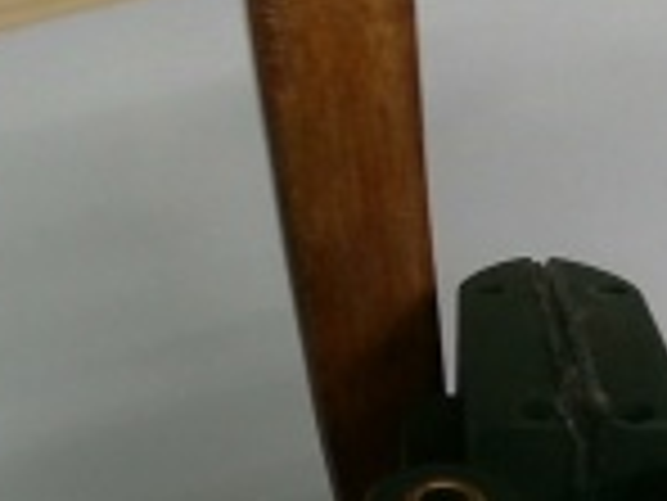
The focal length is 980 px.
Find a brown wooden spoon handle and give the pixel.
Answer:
(344, 142)

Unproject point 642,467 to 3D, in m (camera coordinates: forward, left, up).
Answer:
(0.076, -0.025, -0.017)

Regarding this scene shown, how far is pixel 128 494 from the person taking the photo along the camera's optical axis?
0.16m

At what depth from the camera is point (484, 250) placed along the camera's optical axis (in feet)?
0.58

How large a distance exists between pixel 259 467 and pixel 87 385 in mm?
31

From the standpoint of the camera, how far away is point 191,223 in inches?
7.02

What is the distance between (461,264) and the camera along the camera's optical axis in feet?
0.58

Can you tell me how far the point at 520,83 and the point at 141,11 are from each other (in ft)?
0.24

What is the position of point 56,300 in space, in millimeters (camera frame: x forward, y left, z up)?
(172, 46, -9)

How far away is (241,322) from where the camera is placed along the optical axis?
171mm

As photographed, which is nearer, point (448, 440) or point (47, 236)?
point (448, 440)

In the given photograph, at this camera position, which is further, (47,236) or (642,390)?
(47,236)

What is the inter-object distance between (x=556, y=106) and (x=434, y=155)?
27 millimetres

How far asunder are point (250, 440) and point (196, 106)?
6.4cm

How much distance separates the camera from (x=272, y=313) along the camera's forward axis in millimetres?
172

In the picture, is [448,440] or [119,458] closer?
[448,440]

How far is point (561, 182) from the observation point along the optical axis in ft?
0.60

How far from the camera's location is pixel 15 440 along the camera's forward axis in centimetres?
16.3
